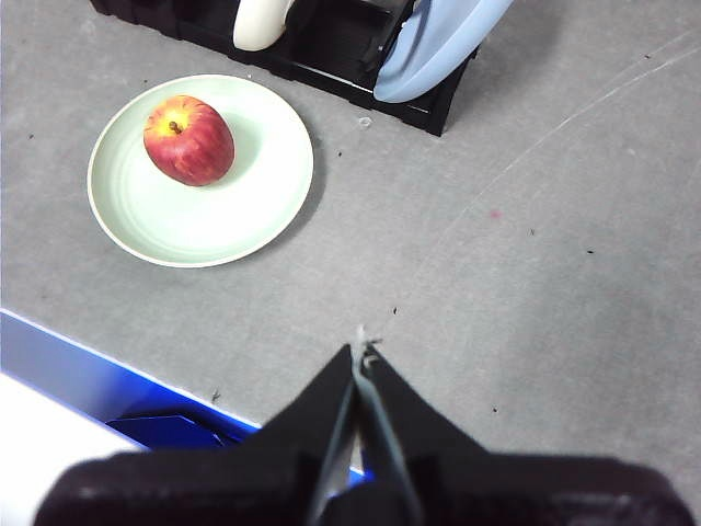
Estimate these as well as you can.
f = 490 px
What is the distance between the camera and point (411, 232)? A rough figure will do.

0.45 m.

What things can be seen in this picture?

There is an apple on a pale green plate, a black rack holding a light blue dish and a cream-coloured item, a blue and white object at the lower left, and a dark gripper, all over a grey surface.

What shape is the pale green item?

It is round and shallow, with a thin raised rim.

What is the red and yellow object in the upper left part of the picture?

An apple

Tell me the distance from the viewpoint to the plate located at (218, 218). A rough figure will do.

0.45 m.

